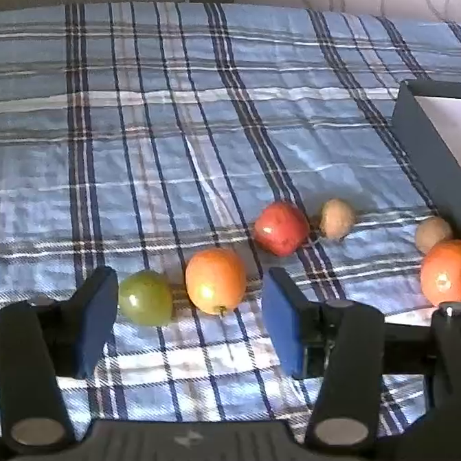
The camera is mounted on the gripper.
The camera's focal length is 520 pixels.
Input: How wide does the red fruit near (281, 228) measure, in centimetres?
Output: 2.8 centimetres
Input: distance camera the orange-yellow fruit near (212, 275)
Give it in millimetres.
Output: 249 millimetres
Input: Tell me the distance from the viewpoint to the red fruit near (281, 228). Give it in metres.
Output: 0.276 metres
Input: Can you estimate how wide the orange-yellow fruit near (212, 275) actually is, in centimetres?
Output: 3.0 centimetres
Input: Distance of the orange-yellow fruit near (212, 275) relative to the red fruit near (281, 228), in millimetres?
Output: 51 millimetres
